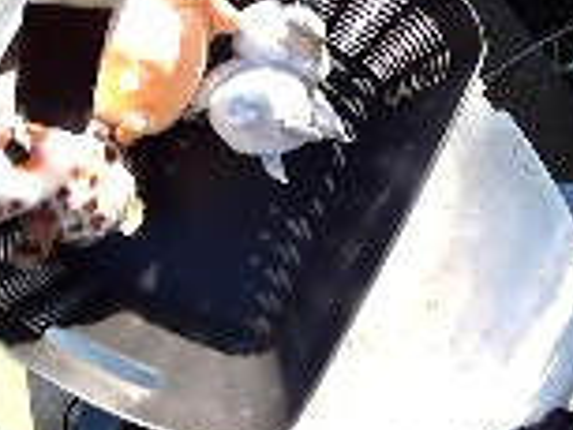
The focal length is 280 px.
Quick one: depth of the point at (230, 147)?
a: 10.9 inches
b: 6.1 inches
c: 1.9 inches
d: 3.4 inches

a: 10.9 inches

Quick one: depth of the point at (447, 215)?
a: 5.8 inches
b: 17.1 inches
c: 11.9 inches
d: 8.3 inches

c: 11.9 inches

Quick one: depth of the point at (177, 338)?
a: 16.1 inches
b: 38.0 inches
c: 10.5 inches
d: 24.7 inches

c: 10.5 inches

